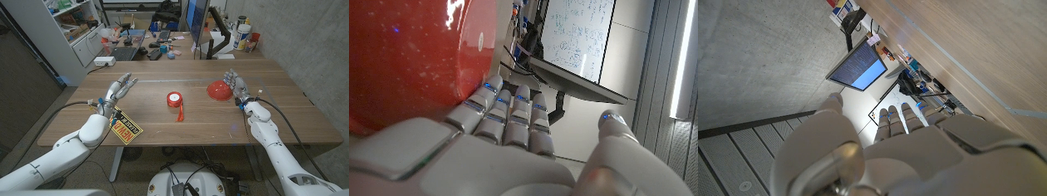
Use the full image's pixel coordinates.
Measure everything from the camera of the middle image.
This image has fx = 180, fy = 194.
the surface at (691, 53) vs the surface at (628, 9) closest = The surface at (691, 53)
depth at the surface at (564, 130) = 2.26 m
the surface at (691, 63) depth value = 1.45 m
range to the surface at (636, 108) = 2.19 m
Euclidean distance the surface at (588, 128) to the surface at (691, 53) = 1.27 m
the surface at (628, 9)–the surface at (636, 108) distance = 1.19 m
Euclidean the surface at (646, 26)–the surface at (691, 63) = 0.95 m
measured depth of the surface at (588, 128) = 2.23 m
